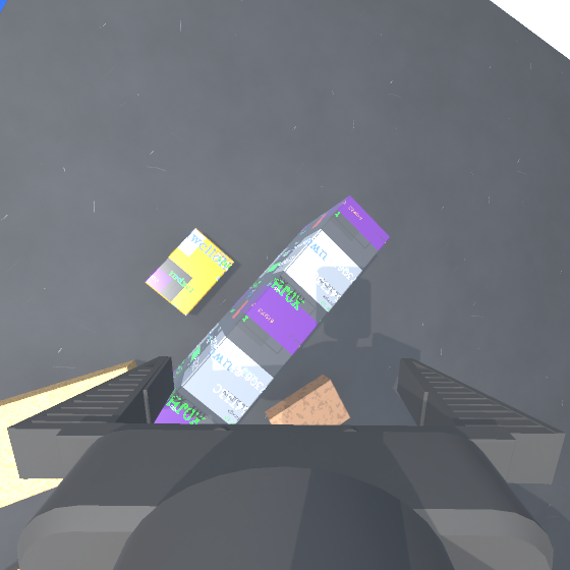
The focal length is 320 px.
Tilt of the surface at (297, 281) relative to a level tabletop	0°
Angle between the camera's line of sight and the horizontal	76°
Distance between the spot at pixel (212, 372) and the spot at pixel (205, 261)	10cm
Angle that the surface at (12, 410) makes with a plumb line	90°
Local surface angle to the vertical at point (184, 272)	90°
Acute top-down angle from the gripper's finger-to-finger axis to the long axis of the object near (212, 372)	48°
